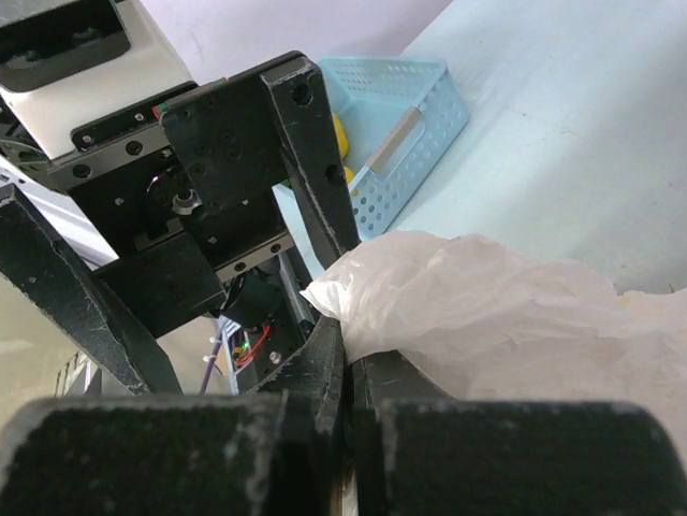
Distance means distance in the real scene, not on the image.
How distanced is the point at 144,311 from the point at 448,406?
0.660 feet

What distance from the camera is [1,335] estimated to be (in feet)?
6.23

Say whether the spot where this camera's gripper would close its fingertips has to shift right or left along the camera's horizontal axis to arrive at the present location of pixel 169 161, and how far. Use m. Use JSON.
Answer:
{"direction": "left", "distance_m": 0.074}

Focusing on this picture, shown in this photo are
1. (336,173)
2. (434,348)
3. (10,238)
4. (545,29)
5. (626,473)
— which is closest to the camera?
(626,473)

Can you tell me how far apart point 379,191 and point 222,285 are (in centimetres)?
30.6

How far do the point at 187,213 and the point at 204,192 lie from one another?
2.4 cm

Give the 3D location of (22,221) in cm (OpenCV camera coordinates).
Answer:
(-10.3, -1.2, 14.9)

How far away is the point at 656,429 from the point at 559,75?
1.779 ft

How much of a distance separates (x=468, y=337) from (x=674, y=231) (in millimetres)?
317

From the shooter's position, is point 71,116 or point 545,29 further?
point 545,29

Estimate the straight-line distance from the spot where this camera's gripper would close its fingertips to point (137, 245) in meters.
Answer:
0.10

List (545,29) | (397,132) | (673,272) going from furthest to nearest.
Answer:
(545,29) > (397,132) > (673,272)

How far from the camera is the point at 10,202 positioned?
0.478 feet

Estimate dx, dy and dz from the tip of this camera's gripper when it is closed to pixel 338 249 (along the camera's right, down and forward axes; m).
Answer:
(-0.004, -0.021, 0.034)

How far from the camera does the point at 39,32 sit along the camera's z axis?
14.0 centimetres

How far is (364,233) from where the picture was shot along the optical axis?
519mm

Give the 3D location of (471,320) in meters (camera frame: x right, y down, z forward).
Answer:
(0.030, 0.015, 0.108)

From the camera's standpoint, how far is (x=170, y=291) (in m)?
0.21

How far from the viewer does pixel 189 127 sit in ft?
0.55

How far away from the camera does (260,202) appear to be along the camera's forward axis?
0.23 metres

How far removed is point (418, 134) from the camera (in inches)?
19.55

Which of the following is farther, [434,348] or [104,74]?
[104,74]

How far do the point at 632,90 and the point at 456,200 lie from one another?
0.19 m

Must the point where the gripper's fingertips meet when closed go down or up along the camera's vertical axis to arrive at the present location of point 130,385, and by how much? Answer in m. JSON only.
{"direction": "down", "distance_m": 0.027}

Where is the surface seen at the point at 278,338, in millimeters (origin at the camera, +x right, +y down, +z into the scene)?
(-77, 95, 553)

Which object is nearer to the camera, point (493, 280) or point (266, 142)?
point (493, 280)

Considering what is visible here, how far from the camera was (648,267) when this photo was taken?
1.096ft
